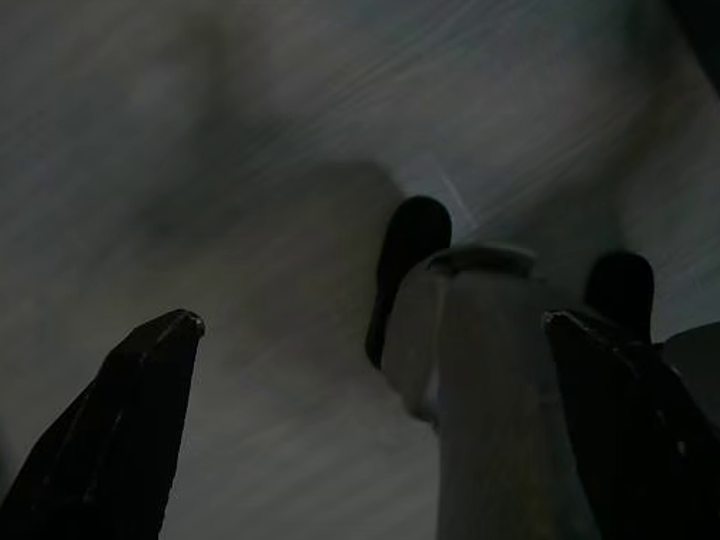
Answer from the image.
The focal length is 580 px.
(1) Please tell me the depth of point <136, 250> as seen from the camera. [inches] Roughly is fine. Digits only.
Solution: 25
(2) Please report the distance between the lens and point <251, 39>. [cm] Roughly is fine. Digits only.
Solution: 58
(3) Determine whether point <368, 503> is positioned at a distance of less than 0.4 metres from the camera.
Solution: No
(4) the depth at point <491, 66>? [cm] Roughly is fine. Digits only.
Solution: 59
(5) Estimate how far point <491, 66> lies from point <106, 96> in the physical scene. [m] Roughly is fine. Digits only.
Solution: 0.40
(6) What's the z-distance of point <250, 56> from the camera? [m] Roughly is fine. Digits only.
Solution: 0.59
